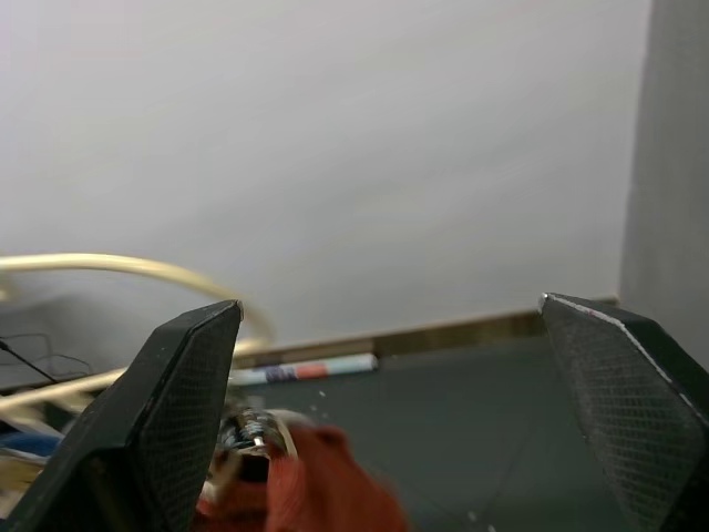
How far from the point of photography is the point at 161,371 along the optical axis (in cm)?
6.8

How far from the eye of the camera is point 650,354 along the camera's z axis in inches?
2.73

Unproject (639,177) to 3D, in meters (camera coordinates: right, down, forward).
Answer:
(0.530, -0.158, 0.795)

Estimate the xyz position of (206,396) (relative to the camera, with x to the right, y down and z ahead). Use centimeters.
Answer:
(-2.8, 2.6, 8.2)

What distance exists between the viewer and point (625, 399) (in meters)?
0.075

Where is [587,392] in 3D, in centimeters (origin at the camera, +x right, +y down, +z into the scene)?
(4.7, 2.6, 8.7)

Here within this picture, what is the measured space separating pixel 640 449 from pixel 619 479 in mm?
11

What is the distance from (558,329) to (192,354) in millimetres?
80

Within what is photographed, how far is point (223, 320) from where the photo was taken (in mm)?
95

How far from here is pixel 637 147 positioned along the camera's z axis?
779mm

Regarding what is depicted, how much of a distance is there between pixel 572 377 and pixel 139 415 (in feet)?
0.280

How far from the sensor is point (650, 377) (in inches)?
2.68

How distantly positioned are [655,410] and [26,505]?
89 millimetres

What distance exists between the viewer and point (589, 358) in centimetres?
8.6

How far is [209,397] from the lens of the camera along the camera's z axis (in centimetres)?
8.5

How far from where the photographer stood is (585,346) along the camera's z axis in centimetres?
8.8

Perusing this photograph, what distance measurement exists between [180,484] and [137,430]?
1.8 centimetres
